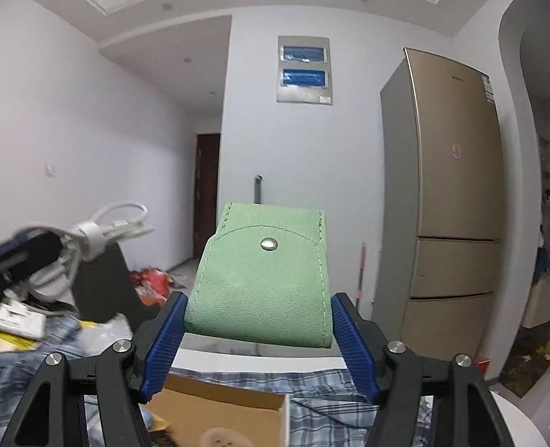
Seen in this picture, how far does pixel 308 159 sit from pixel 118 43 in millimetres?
1923

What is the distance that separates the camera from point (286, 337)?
0.106m

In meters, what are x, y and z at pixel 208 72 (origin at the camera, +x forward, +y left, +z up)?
(2.385, 0.710, 1.684)

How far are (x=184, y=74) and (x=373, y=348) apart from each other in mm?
3055

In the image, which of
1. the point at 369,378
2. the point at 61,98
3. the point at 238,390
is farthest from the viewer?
the point at 61,98

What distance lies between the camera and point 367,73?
4.305 feet

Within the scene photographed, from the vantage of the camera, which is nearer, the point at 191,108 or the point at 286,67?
the point at 286,67

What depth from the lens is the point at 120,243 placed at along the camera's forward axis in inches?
89.16

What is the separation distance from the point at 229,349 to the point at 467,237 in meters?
1.497

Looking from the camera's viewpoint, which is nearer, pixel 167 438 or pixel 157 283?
pixel 167 438

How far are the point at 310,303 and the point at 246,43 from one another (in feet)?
5.737

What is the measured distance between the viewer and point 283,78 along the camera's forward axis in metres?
1.356

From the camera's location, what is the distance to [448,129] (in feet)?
2.710

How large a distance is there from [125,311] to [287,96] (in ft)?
4.654

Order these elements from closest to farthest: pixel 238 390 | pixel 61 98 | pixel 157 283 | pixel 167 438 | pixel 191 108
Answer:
pixel 167 438 → pixel 238 390 → pixel 61 98 → pixel 157 283 → pixel 191 108

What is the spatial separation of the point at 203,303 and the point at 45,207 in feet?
6.461

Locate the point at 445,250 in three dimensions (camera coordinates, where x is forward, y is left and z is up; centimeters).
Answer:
(86.7, -70.3, -10.4)

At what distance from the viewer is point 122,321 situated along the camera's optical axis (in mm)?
461

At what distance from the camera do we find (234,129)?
1.406m

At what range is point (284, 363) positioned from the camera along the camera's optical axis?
18.50 inches

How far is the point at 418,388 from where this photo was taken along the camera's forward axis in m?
0.053

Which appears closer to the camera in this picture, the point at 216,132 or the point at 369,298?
the point at 369,298

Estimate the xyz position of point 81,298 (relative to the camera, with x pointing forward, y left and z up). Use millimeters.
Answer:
(810, 819, -316)
